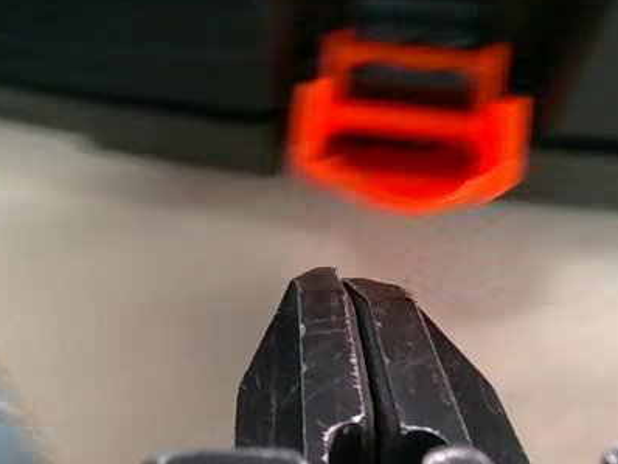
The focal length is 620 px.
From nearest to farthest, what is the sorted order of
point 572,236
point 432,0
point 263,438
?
point 263,438 → point 432,0 → point 572,236

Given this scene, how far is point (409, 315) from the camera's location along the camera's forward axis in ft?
0.253

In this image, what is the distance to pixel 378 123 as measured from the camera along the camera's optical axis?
0.086 metres

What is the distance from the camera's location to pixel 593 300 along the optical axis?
0.363 feet

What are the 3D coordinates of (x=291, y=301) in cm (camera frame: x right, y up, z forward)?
(-0.2, -0.9, 7.9)

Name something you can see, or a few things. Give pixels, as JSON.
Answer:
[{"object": "latch", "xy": [407, 138]}]

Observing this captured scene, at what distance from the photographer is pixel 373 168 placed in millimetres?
88

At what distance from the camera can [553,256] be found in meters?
0.111

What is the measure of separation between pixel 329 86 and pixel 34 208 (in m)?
0.070

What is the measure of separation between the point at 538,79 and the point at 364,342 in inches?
1.82

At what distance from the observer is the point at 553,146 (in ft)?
0.310

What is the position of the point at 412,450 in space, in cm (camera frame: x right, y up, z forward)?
(1.0, -2.2, 6.0)

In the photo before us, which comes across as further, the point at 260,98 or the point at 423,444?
the point at 260,98

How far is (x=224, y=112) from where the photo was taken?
0.095m

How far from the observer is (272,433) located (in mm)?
60

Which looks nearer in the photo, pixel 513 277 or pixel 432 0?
pixel 432 0

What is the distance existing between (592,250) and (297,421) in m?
0.075
